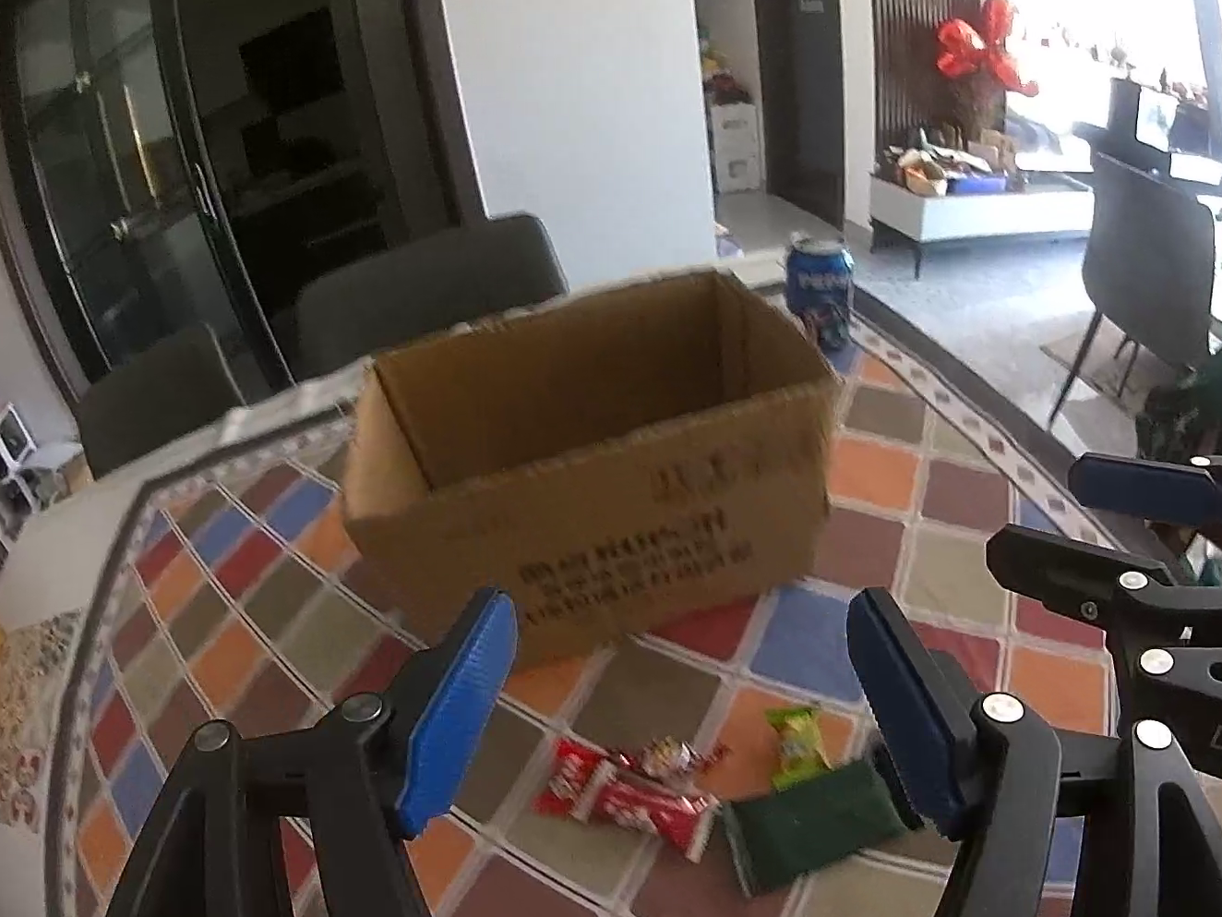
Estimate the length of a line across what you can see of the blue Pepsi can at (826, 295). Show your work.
Actual span ≈ 6.2 cm
Opposite edges: (784, 294), (852, 296)
Span in pixels = √((852 - 784)² + (296 - 294)²) = 68 px
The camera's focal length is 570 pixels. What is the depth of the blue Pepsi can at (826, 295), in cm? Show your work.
Depth = focal length × actual span / span in pixels = 570 × 6.2 / 68 = 52.0 cm
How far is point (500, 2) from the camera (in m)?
0.943
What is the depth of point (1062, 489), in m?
0.367
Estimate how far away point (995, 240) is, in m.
2.261
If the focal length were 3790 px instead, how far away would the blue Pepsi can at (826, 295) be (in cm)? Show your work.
Depth = focal length × actual span / span in pixels = 3790 × 6.2 / 68 = 345.6 cm
